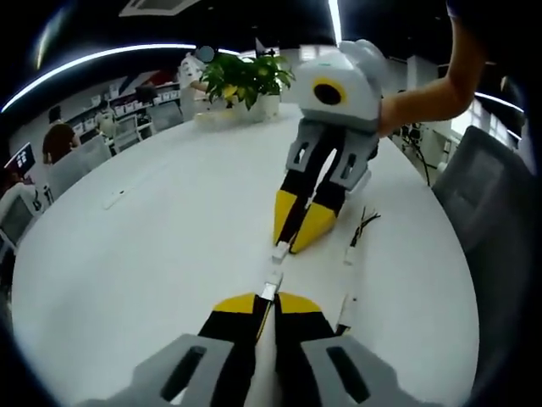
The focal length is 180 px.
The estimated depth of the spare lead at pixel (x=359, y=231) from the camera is 174 millimetres.
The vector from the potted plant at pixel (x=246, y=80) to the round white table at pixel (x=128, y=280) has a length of 681 millimetres.
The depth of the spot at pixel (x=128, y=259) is 152 millimetres.
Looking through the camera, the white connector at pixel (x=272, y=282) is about 131 millimetres away.
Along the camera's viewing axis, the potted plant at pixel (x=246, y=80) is 533 millimetres out.
